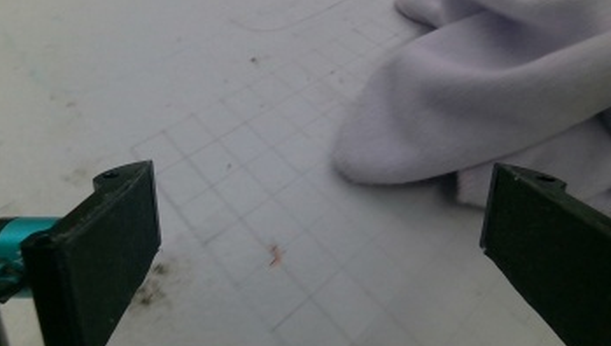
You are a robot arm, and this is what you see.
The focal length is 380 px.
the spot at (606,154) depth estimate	18 cm
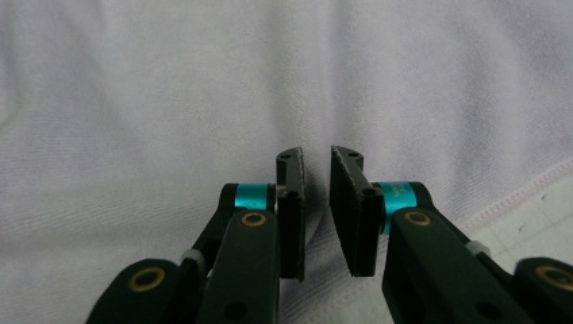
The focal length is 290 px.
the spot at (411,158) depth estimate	13 cm
